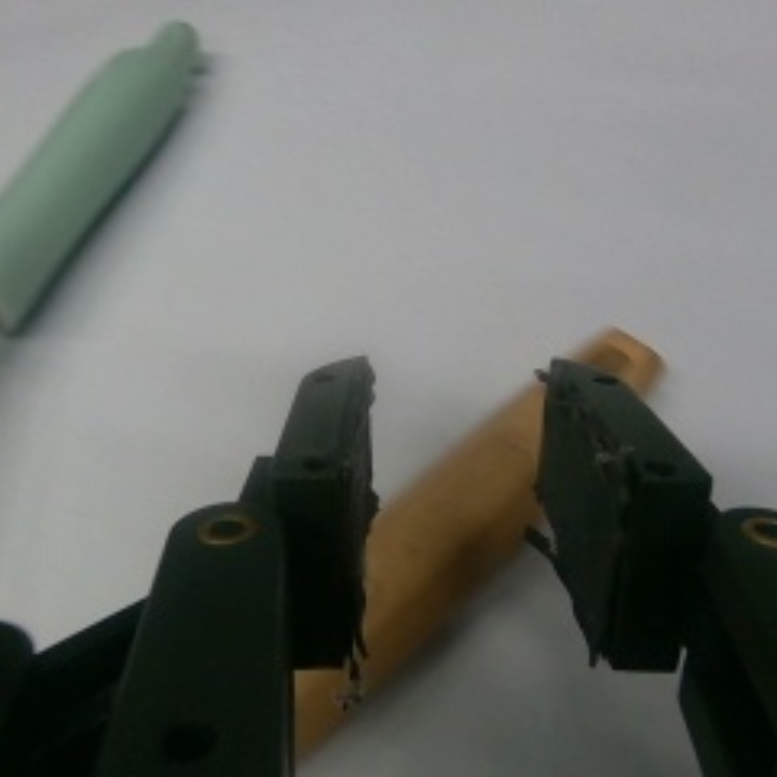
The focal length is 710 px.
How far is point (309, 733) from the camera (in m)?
0.11
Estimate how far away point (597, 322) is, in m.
0.17
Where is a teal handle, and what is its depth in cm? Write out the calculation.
Position in the image: (14, 250)
Edges: (42, 142), (112, 195)
Span in pixels = √((112 − 42)² + (195 − 142)²) = 88 px
True span ≈ 2.3 cm
Depth = focal length × true span / span in pixels = 710 × 2.3 / 88 = 18.6 cm
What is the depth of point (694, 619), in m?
0.07
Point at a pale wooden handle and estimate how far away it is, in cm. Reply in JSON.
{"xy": [448, 529], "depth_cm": 12.7}
